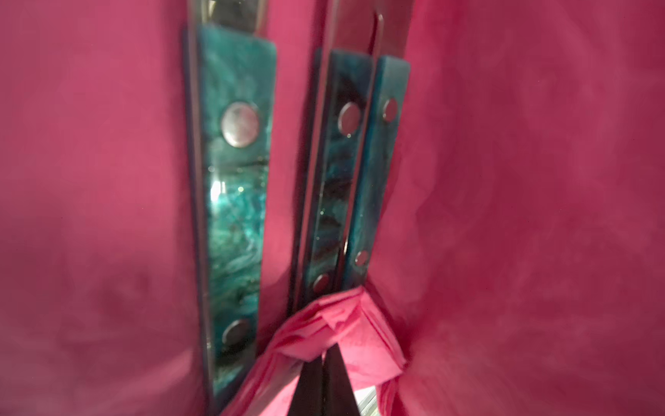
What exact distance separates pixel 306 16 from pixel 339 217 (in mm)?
42

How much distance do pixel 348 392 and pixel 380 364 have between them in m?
0.033

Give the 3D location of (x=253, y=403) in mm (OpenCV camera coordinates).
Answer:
(-21, 49, 70)

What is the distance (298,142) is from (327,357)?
0.063m

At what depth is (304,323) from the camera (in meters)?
0.074

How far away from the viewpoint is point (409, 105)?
76 millimetres

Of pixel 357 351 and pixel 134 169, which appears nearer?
pixel 134 169

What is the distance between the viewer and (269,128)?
0.045m

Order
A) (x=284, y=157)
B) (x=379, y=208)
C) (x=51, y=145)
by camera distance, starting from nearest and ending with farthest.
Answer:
1. (x=51, y=145)
2. (x=284, y=157)
3. (x=379, y=208)

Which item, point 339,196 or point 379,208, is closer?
point 339,196

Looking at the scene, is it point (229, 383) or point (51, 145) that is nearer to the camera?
point (51, 145)

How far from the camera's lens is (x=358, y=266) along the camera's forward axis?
3.65 inches

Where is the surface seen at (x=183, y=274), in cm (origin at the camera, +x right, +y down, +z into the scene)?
(-2.9, 1.2, 5.0)

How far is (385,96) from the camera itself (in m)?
0.063

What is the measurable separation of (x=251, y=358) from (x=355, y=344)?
0.129ft

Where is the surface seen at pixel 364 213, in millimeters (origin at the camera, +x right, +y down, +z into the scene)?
(10, 1, 80)

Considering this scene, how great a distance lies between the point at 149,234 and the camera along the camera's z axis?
44 mm

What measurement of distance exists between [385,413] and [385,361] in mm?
33

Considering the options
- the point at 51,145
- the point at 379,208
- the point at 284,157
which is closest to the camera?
the point at 51,145

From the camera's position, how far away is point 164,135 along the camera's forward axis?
0.041 meters

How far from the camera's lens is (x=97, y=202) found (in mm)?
39

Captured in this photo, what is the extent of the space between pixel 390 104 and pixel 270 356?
70 mm

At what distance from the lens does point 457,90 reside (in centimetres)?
6.4
